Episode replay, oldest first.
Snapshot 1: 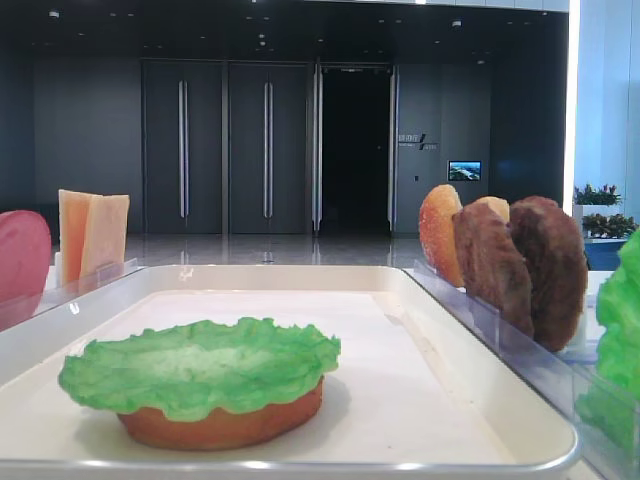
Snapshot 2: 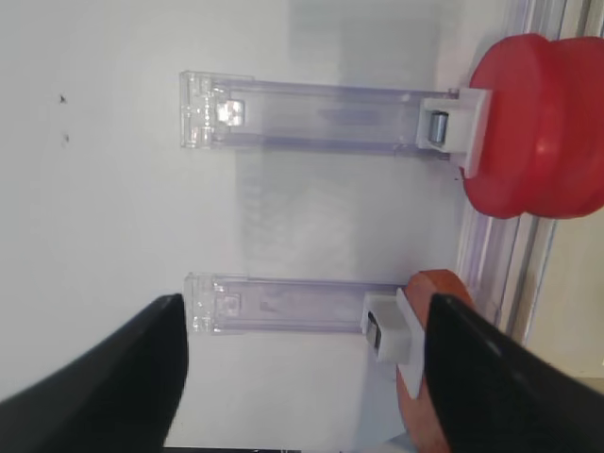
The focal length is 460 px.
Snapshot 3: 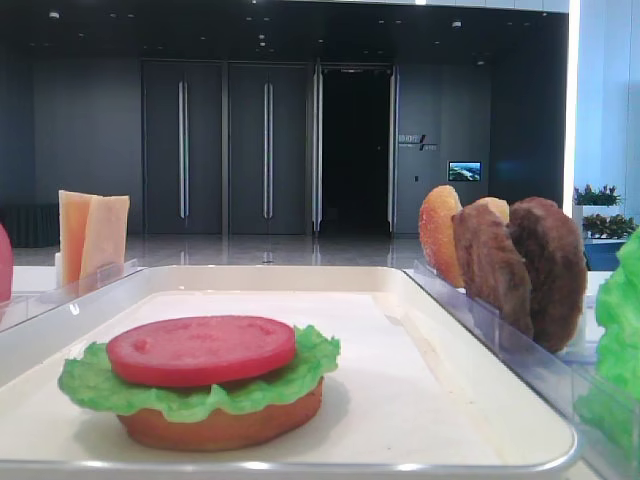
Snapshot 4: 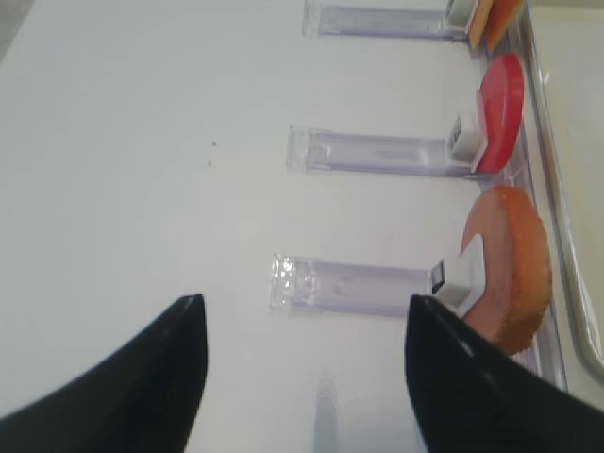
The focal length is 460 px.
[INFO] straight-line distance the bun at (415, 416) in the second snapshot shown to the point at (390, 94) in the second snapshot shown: 7 inches
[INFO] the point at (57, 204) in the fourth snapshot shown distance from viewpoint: 14 inches
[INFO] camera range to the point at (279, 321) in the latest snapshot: 12 inches
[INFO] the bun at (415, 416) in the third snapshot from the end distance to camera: 9 inches
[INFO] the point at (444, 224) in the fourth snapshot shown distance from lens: 14 inches
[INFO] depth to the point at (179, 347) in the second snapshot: 4 inches
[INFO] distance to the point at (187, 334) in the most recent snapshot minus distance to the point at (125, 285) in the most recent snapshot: -9 inches
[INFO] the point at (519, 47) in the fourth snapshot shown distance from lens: 16 inches
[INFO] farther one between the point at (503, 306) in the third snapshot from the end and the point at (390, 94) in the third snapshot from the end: the point at (503, 306) in the third snapshot from the end
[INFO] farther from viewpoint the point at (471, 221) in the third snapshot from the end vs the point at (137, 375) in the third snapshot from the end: the point at (471, 221) in the third snapshot from the end
